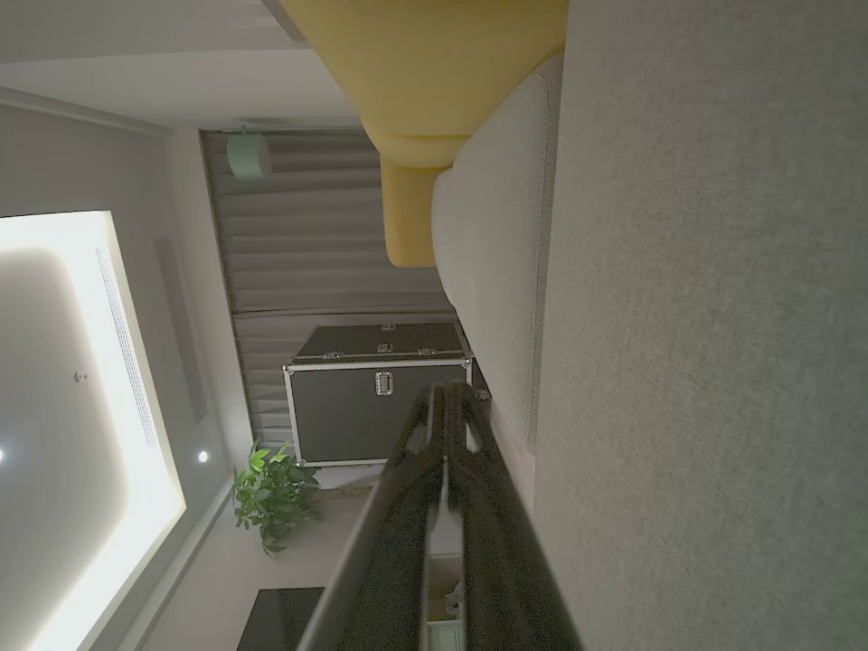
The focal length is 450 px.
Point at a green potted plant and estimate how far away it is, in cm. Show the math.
Pixel: (269, 492)
Edges: (245, 468), (303, 522)
Size in the image = sqrt((303 - 245)^2 + (522 - 468)^2) = 79 px
Real size: about 62.4 cm
Depth = focal length * real size / size in the image = 450 * 62.4 / 79 = 355.4 cm
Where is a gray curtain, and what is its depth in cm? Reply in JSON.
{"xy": [315, 244], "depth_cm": 357.5}
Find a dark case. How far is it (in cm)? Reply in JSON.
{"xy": [378, 408], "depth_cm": 285.9}
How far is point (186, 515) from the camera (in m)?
3.485
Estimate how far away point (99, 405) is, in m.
2.597
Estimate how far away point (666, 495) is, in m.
0.195
